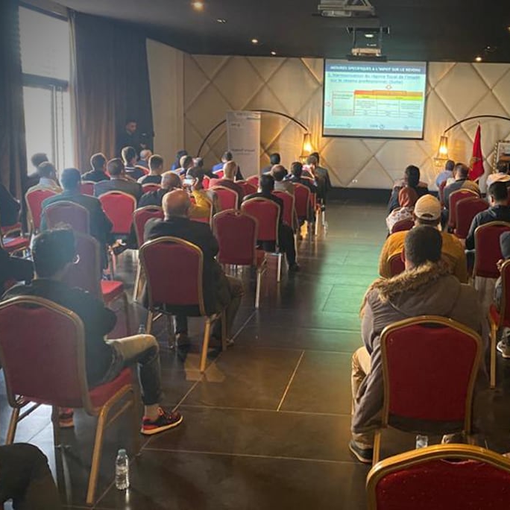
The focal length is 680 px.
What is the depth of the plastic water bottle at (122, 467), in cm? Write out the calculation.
Endpoints: (122, 448), (122, 490)
Physical size ≈ 20.0 cm
Apparent size = 490 − 448 = 42 px
Distance = focal length × physical size ÷ apparent size = 680 × 20.0 ÷ 42 = 323.8 cm
